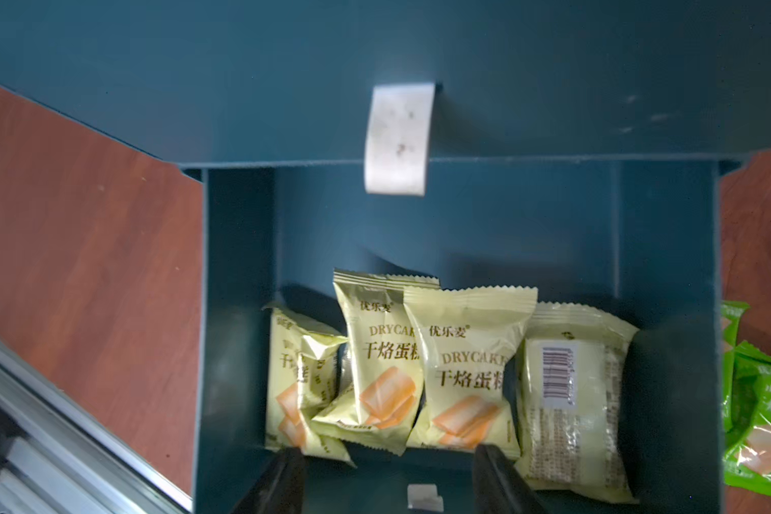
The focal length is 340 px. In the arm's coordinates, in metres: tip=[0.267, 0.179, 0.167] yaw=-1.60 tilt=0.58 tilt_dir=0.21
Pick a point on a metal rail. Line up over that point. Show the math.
Metal rail: pixel (24, 476)
Where the gripper would land: (416, 408)
Error right in the picture ≈ -0.356 m
Error up in the picture ≈ -0.098 m
Picture right, in the arm's axes = (cos(yaw), sin(yaw)) = (cos(-1.60), sin(-1.60)) = (-0.029, -1.000)
Picture up, in the arm's axes = (-sin(yaw), cos(yaw)) = (1.000, -0.029)
Move = error right × picture right + error up × picture up = -0.356 × (-0.029, -1.000) + (-0.098) × (1.000, -0.029) = (-0.088, 0.359) m
Target = tip + move = (0.267, 0.179) + (-0.088, 0.359) = (0.179, 0.538) m
Length of the move = √((-0.088)² + 0.359²) = 0.370 m
Lined up to begin with (within 0.02 m)? 0.370 ≥ 0.02, so no
